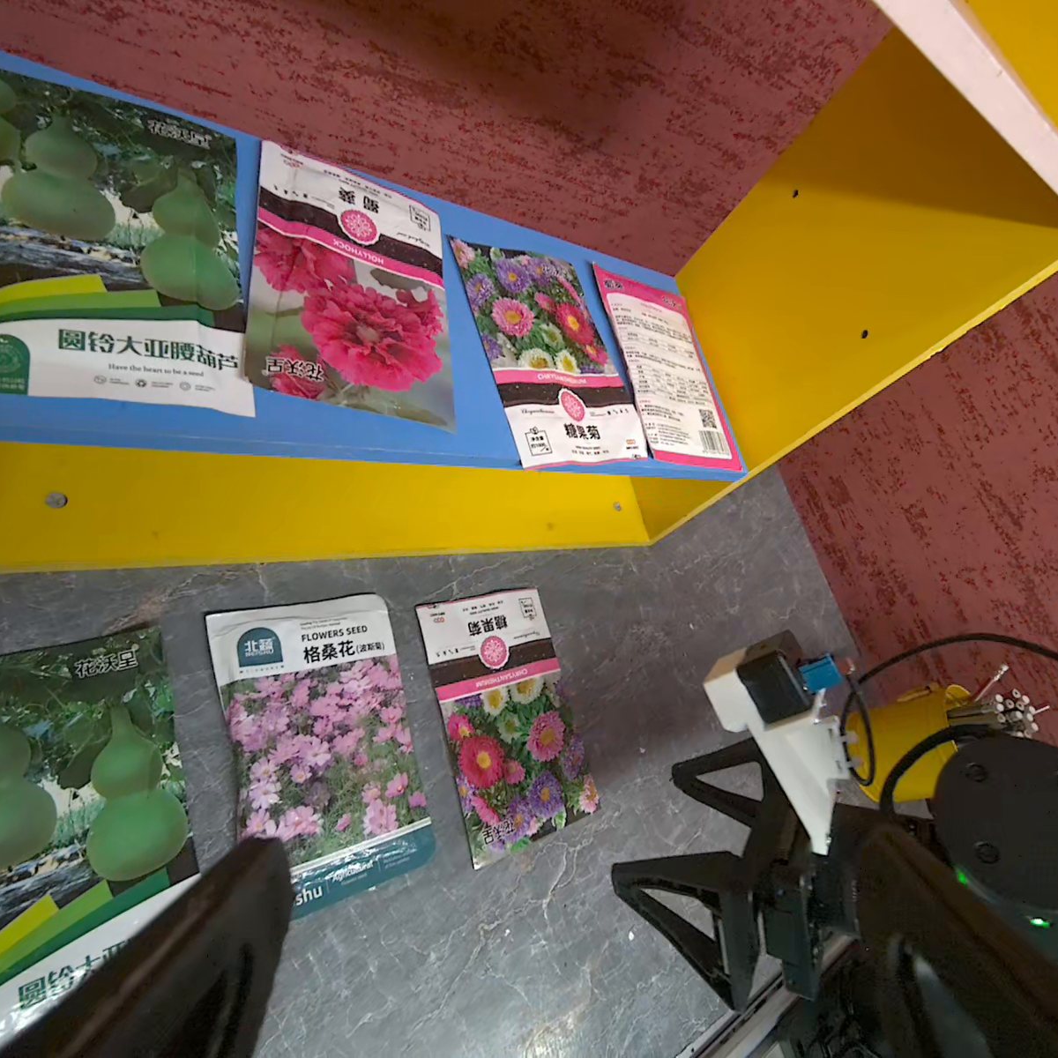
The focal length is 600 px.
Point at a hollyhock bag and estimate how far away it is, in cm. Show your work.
Location: (354, 292)
Edge pixels: (251, 277), (443, 293)
Size in pixels = √((443 − 251)² + (293 − 277)²) = 193 px
True size ≈ 11.1 cm
Distance = focal length × true size ÷ size in pixels = 600 × 11.1 ÷ 193 = 34.5 cm
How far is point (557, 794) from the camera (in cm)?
44.5
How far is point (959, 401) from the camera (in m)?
0.694
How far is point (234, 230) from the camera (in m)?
0.319
